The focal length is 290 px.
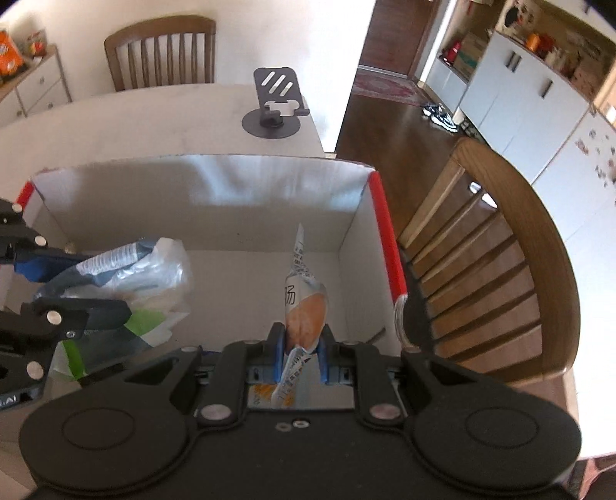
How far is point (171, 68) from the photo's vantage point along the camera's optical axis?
835 mm

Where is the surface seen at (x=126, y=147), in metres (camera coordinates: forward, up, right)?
(0.314, 0.156, -0.238)

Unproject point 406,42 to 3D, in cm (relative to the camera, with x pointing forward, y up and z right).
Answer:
(199.5, 209.1, 98.7)

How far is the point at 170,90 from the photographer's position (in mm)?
396

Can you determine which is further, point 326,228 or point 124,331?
point 326,228

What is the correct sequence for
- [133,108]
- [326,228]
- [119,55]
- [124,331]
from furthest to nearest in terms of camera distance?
[119,55] → [133,108] → [326,228] → [124,331]

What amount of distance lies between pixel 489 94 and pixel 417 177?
0.966 m

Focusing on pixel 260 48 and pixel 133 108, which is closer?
pixel 133 108

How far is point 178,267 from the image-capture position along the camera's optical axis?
13.5 centimetres

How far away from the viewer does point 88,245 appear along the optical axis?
220mm

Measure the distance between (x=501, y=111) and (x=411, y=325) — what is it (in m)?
1.801

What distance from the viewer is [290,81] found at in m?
0.315

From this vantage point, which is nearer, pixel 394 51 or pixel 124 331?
pixel 124 331

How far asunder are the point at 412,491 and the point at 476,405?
0.029m

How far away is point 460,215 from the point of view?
0.512 m

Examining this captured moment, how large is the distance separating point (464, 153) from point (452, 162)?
0.108 ft

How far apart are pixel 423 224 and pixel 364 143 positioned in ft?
3.847

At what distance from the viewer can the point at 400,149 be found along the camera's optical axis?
1.645 meters

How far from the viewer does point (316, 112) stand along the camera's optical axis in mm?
1155

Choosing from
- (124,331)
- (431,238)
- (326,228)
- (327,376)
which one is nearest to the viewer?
(327,376)

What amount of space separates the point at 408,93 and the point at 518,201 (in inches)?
91.91

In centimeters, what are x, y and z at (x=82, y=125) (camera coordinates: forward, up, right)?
(33.5, 23.3, -37.2)

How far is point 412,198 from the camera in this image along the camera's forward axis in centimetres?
143.2
